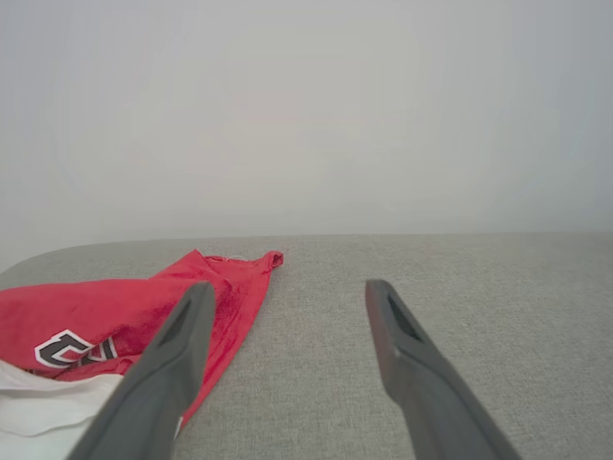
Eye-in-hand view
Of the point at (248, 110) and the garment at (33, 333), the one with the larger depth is the point at (248, 110).
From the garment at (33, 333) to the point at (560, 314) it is 37.4 cm.
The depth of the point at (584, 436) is 22.0 cm.
